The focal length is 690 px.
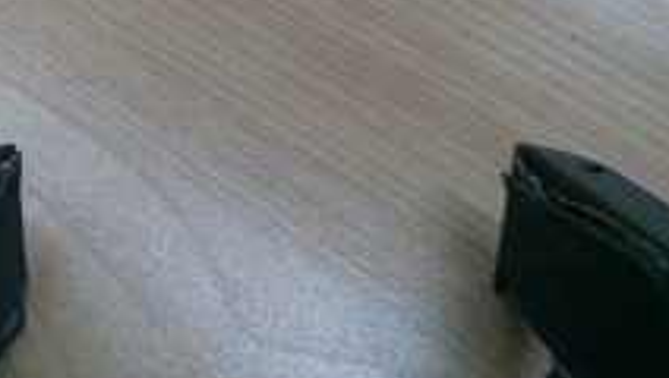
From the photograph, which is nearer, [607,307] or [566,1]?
[607,307]

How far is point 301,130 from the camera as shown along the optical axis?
0.117 metres

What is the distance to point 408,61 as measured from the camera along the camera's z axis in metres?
0.126

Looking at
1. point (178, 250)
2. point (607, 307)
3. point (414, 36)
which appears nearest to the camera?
point (607, 307)

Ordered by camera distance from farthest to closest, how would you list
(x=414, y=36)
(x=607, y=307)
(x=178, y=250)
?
1. (x=414, y=36)
2. (x=178, y=250)
3. (x=607, y=307)

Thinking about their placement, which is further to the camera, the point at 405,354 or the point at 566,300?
the point at 405,354

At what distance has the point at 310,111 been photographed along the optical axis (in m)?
0.119

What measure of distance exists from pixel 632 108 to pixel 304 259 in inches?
2.54

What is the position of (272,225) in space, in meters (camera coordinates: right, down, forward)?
(-0.010, 0.006, 0.110)

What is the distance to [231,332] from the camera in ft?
0.335

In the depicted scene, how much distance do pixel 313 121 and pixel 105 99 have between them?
0.036 m

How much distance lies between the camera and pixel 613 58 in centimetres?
13.3

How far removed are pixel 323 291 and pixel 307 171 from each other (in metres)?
0.020

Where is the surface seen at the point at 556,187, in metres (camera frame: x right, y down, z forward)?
(0.025, 0.000, 0.086)

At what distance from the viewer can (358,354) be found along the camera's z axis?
0.104m

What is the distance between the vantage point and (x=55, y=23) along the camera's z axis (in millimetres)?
118

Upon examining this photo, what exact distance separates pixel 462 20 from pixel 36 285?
0.089 meters

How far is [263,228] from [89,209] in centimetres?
2.8

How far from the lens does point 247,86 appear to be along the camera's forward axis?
11.9 cm

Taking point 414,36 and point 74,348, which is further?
point 414,36

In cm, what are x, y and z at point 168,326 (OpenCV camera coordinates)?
(-2.5, 2.0, 10.1)

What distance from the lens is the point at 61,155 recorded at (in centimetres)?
10.8

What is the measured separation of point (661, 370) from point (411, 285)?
4.2cm
